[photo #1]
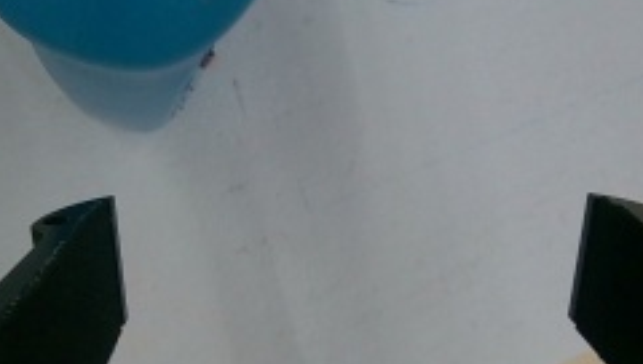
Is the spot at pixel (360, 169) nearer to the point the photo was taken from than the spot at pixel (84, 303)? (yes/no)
No.

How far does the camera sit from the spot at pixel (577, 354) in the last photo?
308 mm.

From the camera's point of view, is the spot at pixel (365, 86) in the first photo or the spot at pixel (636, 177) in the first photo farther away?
The spot at pixel (636, 177) in the first photo.

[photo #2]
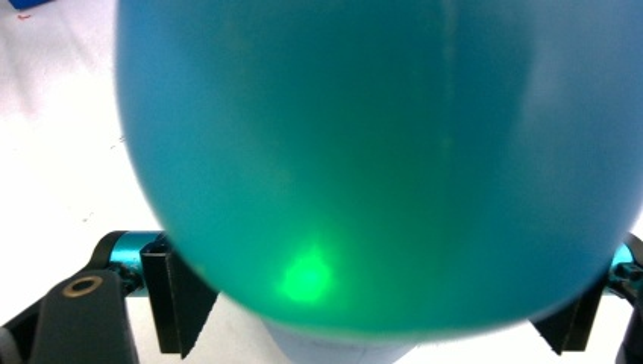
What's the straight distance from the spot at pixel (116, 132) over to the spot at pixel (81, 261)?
91 mm.

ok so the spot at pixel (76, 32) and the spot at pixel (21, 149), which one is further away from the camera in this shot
The spot at pixel (76, 32).

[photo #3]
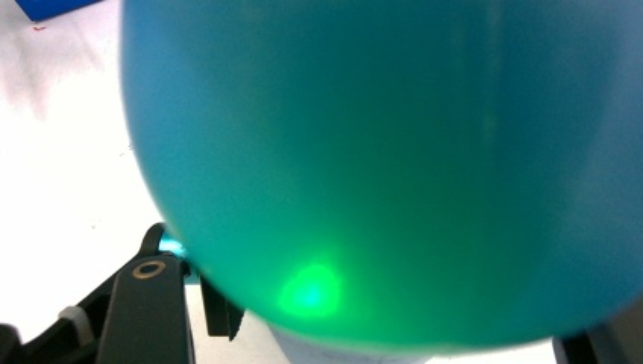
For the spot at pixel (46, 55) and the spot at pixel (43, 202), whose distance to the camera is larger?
The spot at pixel (46, 55).

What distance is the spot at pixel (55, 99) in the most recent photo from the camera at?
252 mm.

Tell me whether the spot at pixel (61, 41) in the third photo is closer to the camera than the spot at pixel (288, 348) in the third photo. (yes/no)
No.

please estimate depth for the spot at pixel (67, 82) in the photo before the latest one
253 mm.

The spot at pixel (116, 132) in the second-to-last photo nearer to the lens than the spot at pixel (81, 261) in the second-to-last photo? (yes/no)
No.

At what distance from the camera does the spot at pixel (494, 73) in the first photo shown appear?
287 mm.

